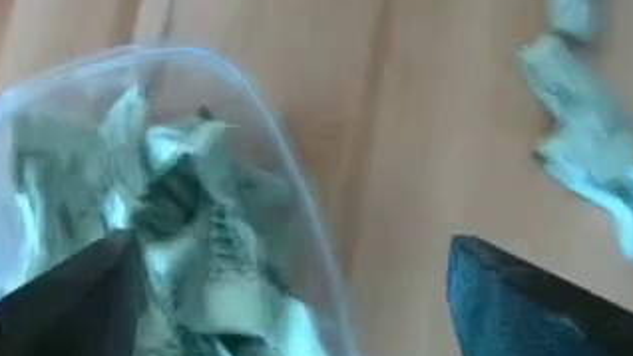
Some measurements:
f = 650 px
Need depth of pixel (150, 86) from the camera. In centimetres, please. 23.1 cm
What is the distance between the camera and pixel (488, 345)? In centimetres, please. 9.8 cm
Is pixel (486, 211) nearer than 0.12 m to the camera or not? no
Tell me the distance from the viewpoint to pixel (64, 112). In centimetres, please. 22.3 cm
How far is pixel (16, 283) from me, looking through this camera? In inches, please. 8.5 in
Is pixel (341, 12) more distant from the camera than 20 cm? yes
